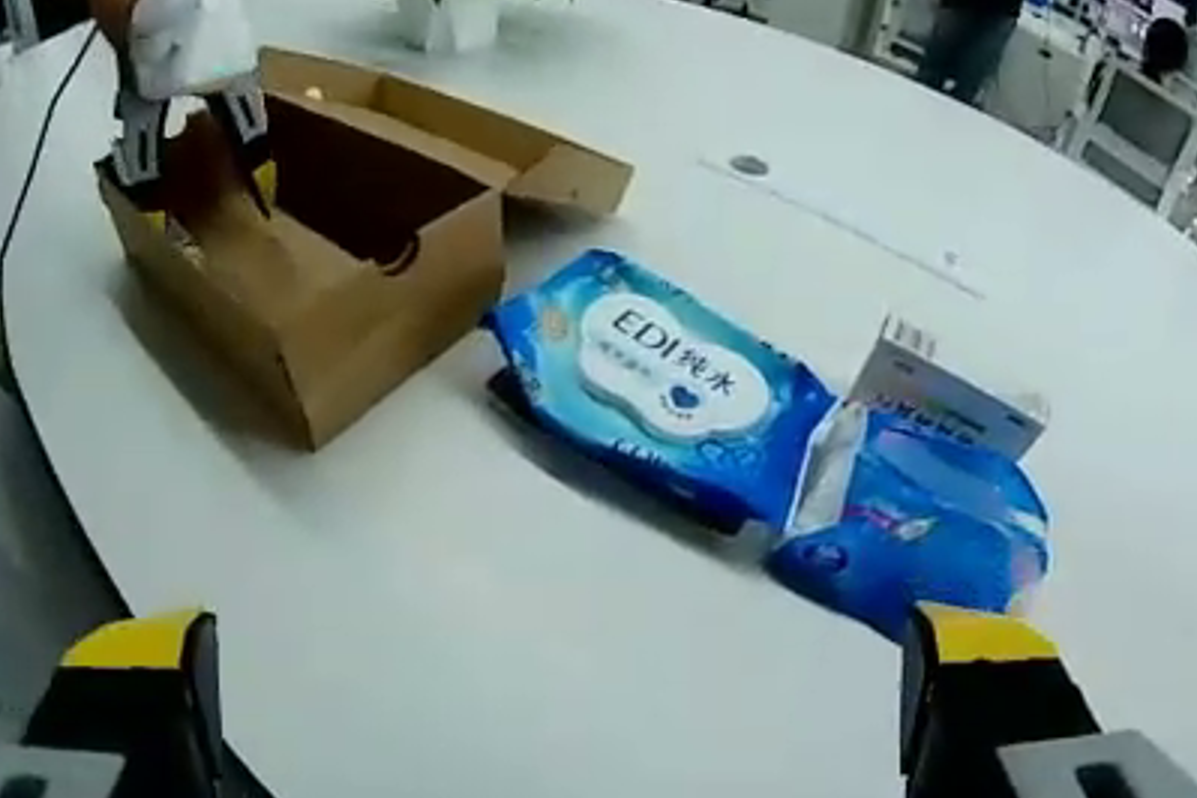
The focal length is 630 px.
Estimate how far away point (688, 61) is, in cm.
79.5
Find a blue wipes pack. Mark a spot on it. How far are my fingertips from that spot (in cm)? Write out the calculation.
Where the fingertips would meet: pixel (610, 601), depth ~ 12.8 cm
Blue wipes pack: pixel (670, 397), depth ~ 31.2 cm
Forward = object depth - fingertip depth = 31.2 - 12.8 = 18.4 cm
Right of the fingertips ~ 4.5 cm
Down from the fingertips ~ -2.9 cm
Distance = sqrt(forward**2 + right**2 + down**2) = sqrt(18.4**2 + 4.5**2 + (-2.9)**2) = 19.2 cm
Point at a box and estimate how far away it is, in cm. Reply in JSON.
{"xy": [910, 376], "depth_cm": 31.4}
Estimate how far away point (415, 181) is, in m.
0.39
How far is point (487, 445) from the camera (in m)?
0.33
